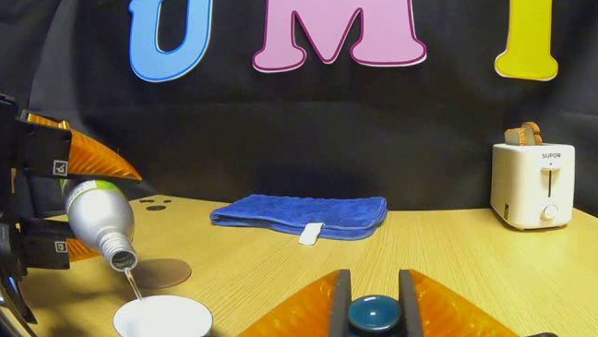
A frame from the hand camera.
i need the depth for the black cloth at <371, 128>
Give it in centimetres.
62.1 centimetres
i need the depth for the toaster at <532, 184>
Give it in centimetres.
37.0 centimetres
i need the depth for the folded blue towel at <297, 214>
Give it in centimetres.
62.3 centimetres
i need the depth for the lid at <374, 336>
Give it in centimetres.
9.5 centimetres
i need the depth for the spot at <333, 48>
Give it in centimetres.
58.3 centimetres
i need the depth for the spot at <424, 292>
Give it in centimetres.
11.2 centimetres
